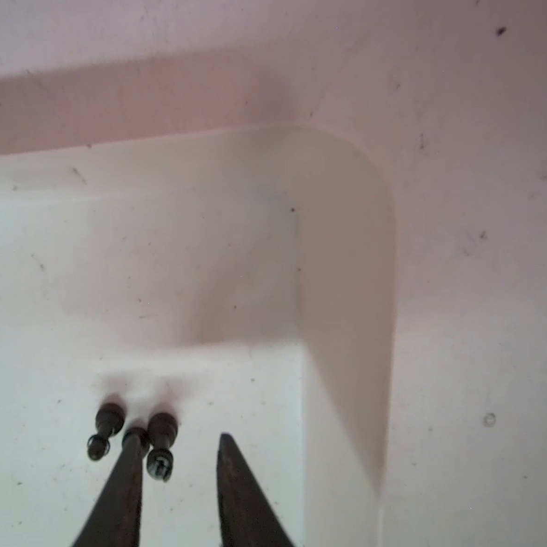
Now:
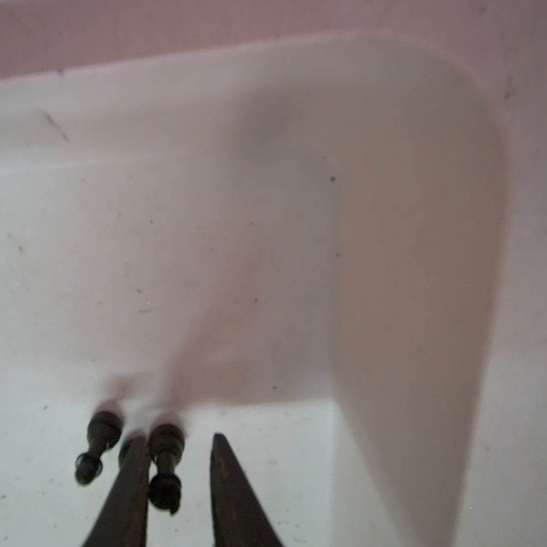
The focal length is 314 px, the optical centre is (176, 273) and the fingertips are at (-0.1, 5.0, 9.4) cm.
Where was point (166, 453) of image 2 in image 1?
[161, 435]
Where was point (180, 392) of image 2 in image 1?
[174, 385]
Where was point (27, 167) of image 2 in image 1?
[49, 200]
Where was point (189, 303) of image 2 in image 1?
[180, 310]
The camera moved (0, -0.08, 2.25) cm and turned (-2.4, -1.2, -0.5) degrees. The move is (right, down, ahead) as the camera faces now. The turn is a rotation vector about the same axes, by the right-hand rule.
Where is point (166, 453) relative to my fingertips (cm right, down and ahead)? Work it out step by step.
In image 1: (161, 435)
Lens distortion: small
Corrected for the turn = (161, 435) rotated by (2.4, 1.2, 0.5) degrees = (166, 418)
Parallax in y = 418 − 453 = -35 px
Pixels from centre = 418 − 273 = 145 px
Depth = (focal length × move down − pixels from centre × move ahead) ÷ parallax = (314 × (-0.08) − 145 × 2.25) ÷ (-35) = (-25.12 − 326.25) ÷ (-35) = -351.37 ÷ (-35) = 10.0 cm
Right of the camera ≈ -0.3 cm
Down from the camera ≈ 5.4 cm
From the fingertips = (right, down, depth) − fingertips = (-0.3, 5.4, 10.0) − (-0.1, 5.0, 9.4) = (-0.2, 0.4, 0.6) cm
Between the fingers? yes
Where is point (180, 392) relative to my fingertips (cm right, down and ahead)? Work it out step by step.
In image 1: (174, 385)
Lens distortion: small
Corrected for the turn = (174, 385) rotated by (2.4, 1.2, 0.5) degrees = (180, 370)
Parallax in y = 370 − 392 = -22 px
Pixels from centre = 370 − 273 = 97 px
Depth = (focal length × move down − pixels from centre × move ahead) ÷ parallax = (314 × (-0.08) − 97 × 2.25) ÷ (-22) = (-25.12 − 218.25) ÷ (-22) = -243.37 ÷ (-22) = 11.1 cm
Right of the camera ≈ 0.2 cm
Down from the camera ≈ 3.9 cm
From the fingertips = (right, down, depth) − fingertips = (0.2, 3.9, 11.1) − (-0.1, 5.0, 9.4) = (0.3, -1.1, 1.7) cm
Between the fingers? no
